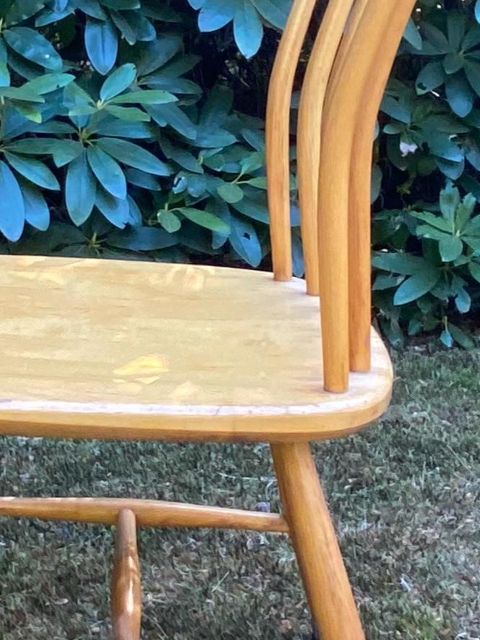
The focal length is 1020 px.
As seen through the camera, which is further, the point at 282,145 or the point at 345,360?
the point at 282,145

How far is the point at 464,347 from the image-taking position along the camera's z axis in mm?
1965

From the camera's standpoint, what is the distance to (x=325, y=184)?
71 centimetres

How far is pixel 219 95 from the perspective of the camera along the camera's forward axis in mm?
1876

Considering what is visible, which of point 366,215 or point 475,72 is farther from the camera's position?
point 475,72

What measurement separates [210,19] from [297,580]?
36.5 inches

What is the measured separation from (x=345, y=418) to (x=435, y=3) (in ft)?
4.69

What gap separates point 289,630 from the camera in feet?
3.71

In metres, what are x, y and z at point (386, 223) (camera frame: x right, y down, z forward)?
(0.28, -0.19, 1.99)

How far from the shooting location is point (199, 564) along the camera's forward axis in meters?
1.25

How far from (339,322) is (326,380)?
0.14 ft

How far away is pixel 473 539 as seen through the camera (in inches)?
52.0

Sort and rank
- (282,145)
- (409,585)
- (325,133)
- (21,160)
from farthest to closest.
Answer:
(21,160) → (409,585) → (282,145) → (325,133)

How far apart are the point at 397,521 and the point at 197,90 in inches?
33.7

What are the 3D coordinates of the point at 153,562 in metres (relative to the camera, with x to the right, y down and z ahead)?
(-0.11, 0.30, 1.25)

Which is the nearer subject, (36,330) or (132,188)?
(36,330)

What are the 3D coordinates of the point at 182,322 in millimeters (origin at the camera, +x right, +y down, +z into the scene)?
(-50, 2, 877)

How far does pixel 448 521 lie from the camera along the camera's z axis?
1362 mm

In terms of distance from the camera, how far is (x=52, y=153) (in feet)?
5.34

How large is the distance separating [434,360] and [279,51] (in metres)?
0.99

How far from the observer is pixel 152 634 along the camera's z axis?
43.5 inches

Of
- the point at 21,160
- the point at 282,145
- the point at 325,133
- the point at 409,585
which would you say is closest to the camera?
the point at 325,133

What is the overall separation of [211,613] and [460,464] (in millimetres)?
521
